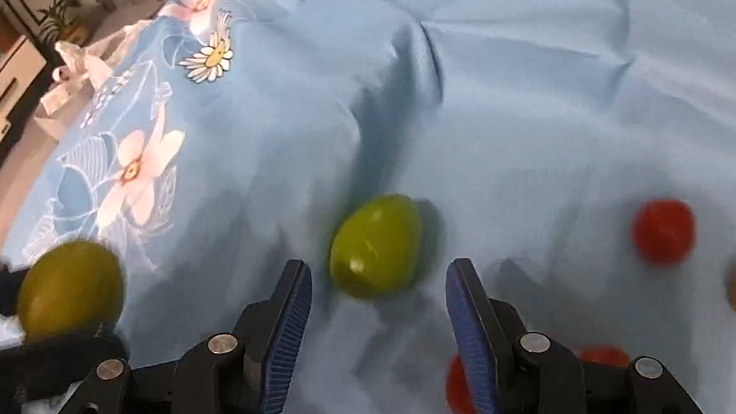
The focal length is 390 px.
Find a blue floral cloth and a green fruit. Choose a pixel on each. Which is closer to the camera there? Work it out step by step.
Blue floral cloth: at (549, 30), depth ≈ 17.5 cm
Green fruit: at (375, 249), depth ≈ 13.8 cm
Depths: 13.8 < 17.5
Closer: green fruit
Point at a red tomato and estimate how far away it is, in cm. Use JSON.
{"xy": [663, 226], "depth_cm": 12.0}
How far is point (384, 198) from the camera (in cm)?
15.5
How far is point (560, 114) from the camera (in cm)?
17.6
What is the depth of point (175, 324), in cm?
16.6
